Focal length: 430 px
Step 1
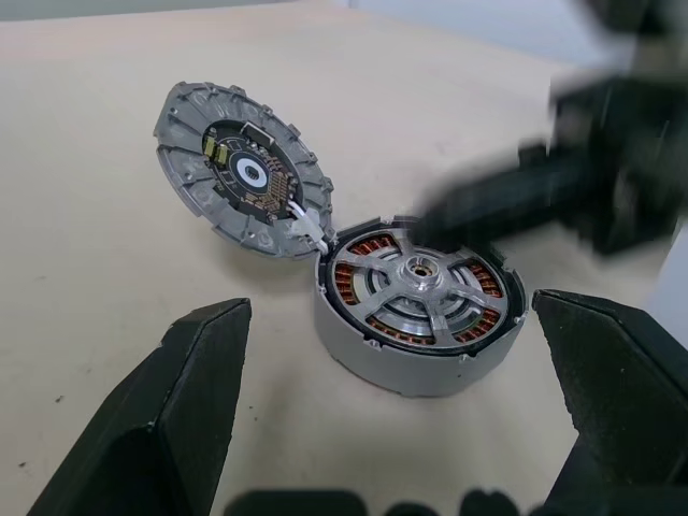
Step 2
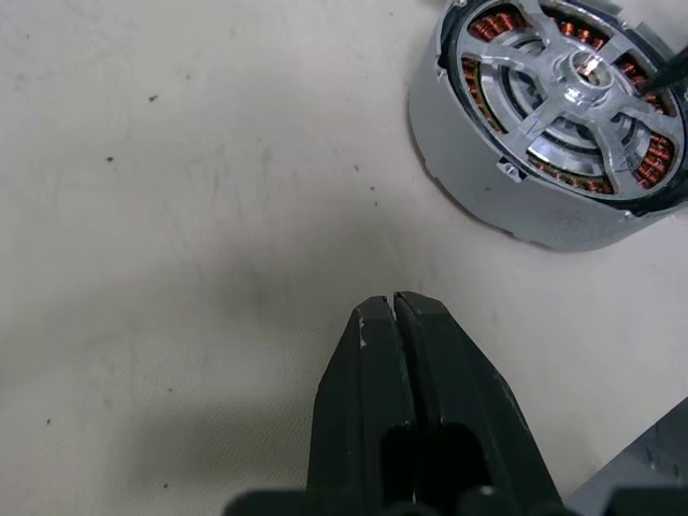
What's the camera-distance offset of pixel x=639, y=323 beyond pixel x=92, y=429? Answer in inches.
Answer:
~1.7 inches.
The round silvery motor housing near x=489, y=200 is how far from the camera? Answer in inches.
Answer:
~5.0 inches.
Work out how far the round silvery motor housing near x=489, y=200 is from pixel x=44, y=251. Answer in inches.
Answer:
~5.0 inches.
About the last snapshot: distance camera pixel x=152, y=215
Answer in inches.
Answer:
~5.0 inches.
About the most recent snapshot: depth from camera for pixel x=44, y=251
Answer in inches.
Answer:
~4.5 inches.
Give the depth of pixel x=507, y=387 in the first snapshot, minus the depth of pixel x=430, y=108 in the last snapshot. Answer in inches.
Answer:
1.7 inches.
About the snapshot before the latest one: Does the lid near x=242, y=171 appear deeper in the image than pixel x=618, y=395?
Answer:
Yes.
